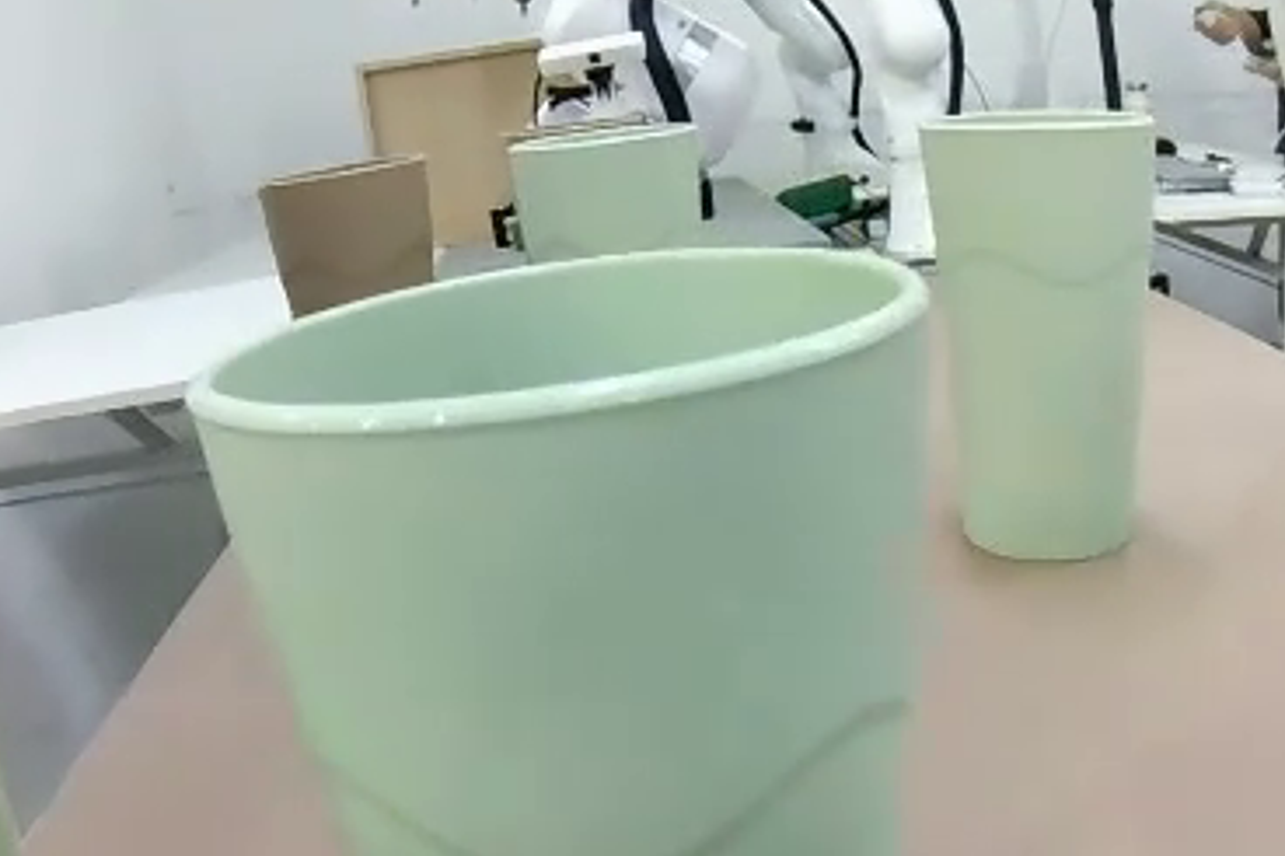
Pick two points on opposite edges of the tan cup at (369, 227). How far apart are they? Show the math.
True size ≈ 8.1 cm
Edge pixels: (273, 252), (428, 213)
Apparent size = √((428 - 273)² + (252 - 213)²) = 160 px
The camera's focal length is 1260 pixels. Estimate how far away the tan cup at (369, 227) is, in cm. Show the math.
Distance = focal length · true size / apparent size = 1260 · 8.1 / 160 = 63.8 cm
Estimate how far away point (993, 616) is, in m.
0.419
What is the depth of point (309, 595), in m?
0.130
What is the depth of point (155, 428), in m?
1.200
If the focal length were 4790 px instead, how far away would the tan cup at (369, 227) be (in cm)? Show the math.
Distance = focal length · true size / apparent size = 4790 · 8.1 / 160 = 242.5 cm
